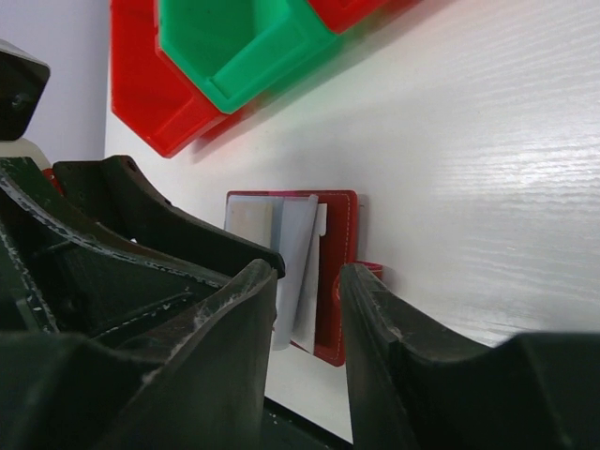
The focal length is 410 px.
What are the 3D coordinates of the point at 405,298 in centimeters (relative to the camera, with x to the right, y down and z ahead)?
(5.8, 4.0, 21.9)

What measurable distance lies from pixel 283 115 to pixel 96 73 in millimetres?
561

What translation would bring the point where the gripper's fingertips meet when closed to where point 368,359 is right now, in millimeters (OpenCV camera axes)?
(11, 8, -73)

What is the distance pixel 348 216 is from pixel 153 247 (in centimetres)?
11.6

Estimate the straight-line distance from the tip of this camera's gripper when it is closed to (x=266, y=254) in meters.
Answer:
0.093

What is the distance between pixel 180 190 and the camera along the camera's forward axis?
0.446 metres

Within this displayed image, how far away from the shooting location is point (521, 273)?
0.567 feet

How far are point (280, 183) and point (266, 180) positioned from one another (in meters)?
0.018

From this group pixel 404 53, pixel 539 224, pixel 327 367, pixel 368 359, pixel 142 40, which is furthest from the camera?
pixel 142 40

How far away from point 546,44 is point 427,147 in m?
0.069

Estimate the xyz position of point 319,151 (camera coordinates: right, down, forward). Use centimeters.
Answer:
(1.3, -5.0, 27.7)

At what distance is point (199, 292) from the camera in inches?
6.86

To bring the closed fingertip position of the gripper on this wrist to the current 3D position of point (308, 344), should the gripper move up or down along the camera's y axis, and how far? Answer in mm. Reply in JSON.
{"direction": "down", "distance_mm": 57}

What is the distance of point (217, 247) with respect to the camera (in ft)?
0.781

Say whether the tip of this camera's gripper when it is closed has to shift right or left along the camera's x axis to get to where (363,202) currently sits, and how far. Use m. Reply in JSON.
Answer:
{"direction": "right", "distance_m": 0.036}

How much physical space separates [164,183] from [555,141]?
16.31 inches

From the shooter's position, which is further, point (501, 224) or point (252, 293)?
point (501, 224)

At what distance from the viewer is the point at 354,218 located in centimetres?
23.7

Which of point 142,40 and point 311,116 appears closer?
point 311,116

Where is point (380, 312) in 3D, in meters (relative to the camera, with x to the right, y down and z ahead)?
(0.019, 0.020, 0.093)

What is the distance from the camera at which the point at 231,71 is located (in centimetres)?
28.2

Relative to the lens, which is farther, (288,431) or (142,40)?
(142,40)

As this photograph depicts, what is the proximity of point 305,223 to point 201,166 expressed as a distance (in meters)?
0.195

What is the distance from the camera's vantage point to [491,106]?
18.6 centimetres

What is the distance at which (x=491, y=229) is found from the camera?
18.4cm

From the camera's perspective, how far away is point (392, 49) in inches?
9.12

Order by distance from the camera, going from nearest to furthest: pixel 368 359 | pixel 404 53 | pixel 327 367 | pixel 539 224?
pixel 368 359, pixel 539 224, pixel 404 53, pixel 327 367
